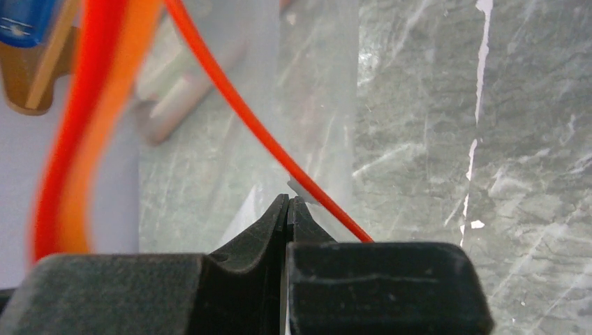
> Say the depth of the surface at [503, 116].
Roughly 0.212 m.
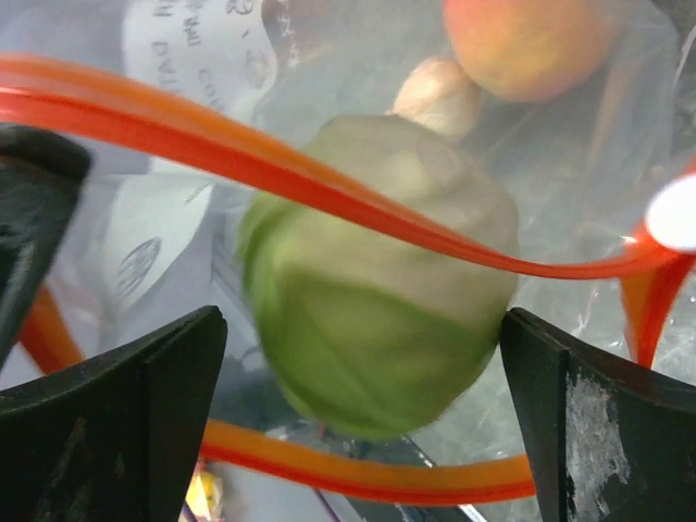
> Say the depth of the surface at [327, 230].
Roughly 0.120 m.
